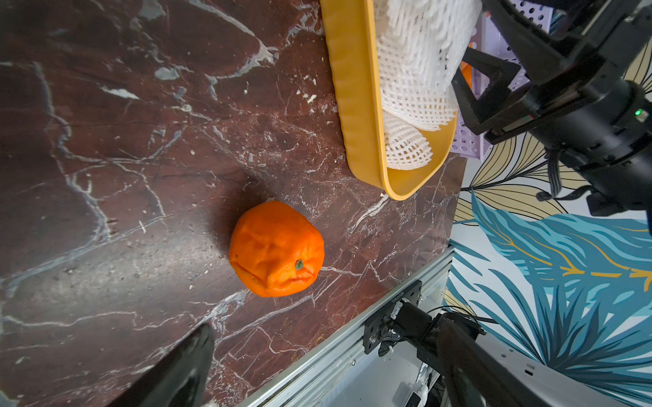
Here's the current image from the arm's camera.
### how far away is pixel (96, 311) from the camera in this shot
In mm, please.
Estimated at 152 mm.

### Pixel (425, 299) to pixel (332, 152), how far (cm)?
The distance is about 50.4 cm.

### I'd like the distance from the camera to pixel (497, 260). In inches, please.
23.6 in.

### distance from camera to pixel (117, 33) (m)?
I'd estimate 0.128 m.

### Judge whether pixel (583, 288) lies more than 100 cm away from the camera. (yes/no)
no

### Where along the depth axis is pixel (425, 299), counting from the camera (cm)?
Depth: 58.9 cm.

